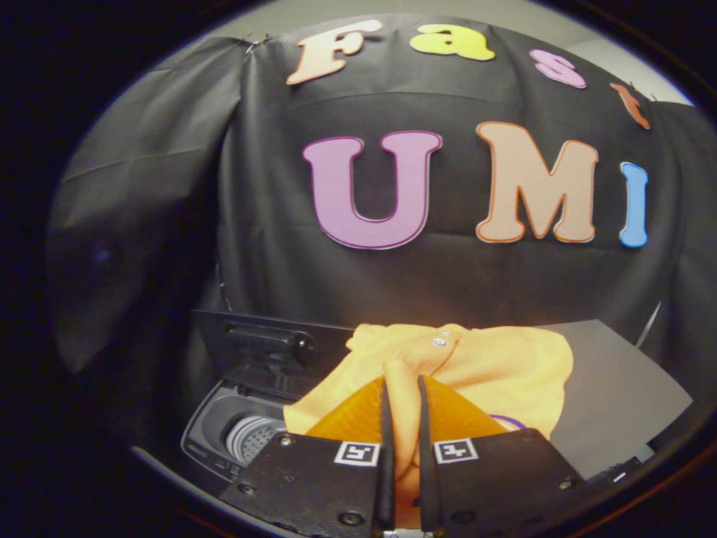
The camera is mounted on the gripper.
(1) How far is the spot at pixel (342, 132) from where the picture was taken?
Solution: around 47.8 cm
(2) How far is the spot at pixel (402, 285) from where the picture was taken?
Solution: around 56.7 cm
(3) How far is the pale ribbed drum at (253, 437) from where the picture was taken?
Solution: around 35.4 cm
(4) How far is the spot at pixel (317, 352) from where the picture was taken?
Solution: around 38.9 cm
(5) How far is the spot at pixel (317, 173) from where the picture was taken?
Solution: around 53.7 cm
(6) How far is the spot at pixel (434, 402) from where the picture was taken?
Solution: around 9.6 cm
